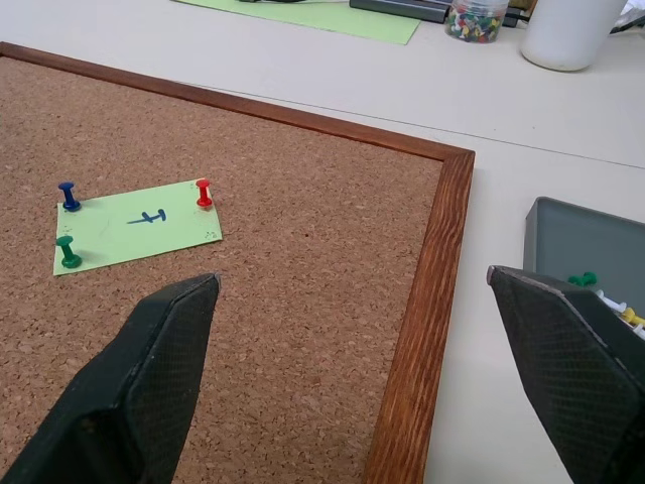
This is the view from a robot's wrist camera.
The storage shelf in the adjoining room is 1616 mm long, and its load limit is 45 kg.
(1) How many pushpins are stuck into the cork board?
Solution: There are three pushpins stuck into the cork board.
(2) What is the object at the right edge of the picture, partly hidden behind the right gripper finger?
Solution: It is a grey tray containing a few coloured pushpins.
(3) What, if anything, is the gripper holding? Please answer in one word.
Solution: Nothing.
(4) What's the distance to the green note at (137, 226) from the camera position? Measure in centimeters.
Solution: 19.3 cm.
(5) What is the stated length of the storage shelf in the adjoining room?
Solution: The storage shelf is stated to be 1616 mm long.
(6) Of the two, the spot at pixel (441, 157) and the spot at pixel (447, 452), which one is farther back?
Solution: The spot at pixel (441, 157).
